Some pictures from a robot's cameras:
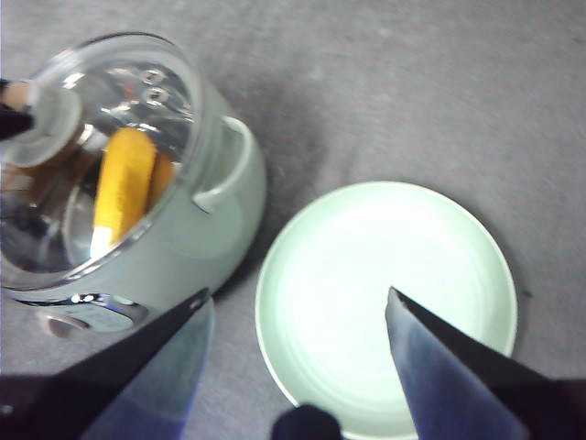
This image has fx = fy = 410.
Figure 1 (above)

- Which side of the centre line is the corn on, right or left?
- Left
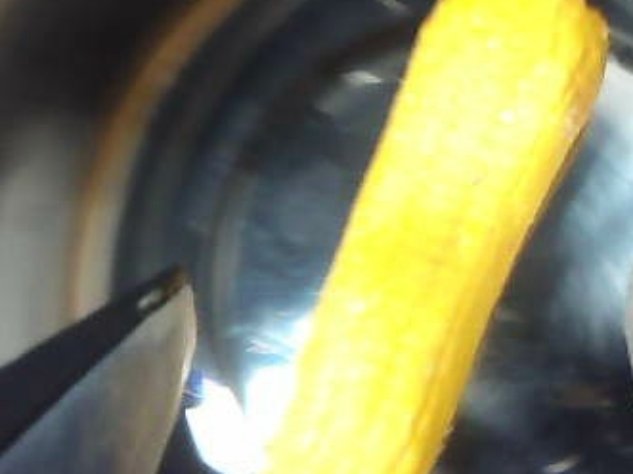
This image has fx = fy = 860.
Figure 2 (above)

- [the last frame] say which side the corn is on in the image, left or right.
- Right
